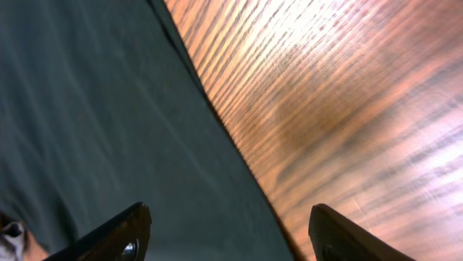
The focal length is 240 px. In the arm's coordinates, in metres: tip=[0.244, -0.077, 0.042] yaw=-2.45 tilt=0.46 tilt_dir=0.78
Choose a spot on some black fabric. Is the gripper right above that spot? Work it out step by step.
Black fabric: at (114, 141)
Where the gripper would land: (270, 152)
Offset right in the picture ≈ -0.143 m
Offset up in the picture ≈ -0.030 m, ignoring height (the point only appears above the landing spot because of the viewpoint)
Picture right, in the arm's axes = (cos(yaw), sin(yaw)) = (cos(-2.45), sin(-2.45)) = (-0.770, -0.638)
Picture up, in the arm's axes = (-sin(yaw), cos(yaw)) = (0.638, -0.770)
Move = offset right × picture right + offset up × picture up = -0.143 × (-0.770, -0.638) + (-0.030) × (0.638, -0.770) = (0.091, 0.114) m
Target = tip + move = (0.244, -0.077) + (0.091, 0.114) = (0.335, 0.037) m
Length of the move = √(0.091² + 0.114²) = 0.146 m
Lined up (within 0.02 m)? 0.146 ≥ 0.02, so no
